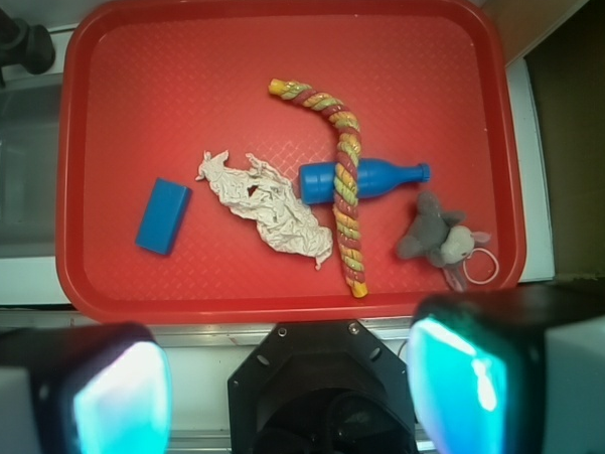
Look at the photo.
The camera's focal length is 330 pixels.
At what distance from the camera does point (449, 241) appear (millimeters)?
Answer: It's about 263 mm away.
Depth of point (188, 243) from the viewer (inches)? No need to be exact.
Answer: About 11 in from the camera.
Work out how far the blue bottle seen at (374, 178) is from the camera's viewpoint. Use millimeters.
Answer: Around 268 mm.
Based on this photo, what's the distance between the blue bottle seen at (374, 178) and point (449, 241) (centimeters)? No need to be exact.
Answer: 8 cm
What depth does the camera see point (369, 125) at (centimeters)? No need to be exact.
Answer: It's 30 cm away.
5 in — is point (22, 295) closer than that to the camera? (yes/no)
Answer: no
